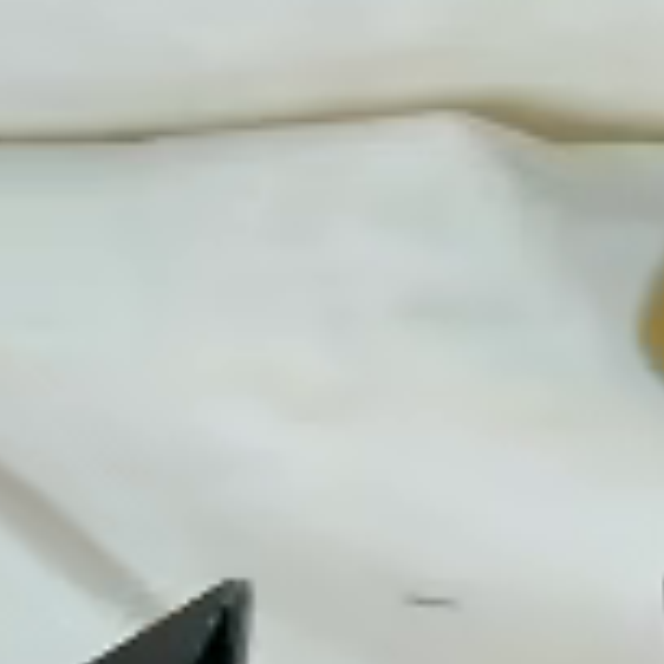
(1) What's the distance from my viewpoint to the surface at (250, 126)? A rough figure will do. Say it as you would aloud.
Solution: Ten inches
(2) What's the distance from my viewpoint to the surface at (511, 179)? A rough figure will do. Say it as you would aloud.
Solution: Nine inches
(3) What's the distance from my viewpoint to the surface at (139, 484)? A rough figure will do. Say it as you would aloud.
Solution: Twelve inches
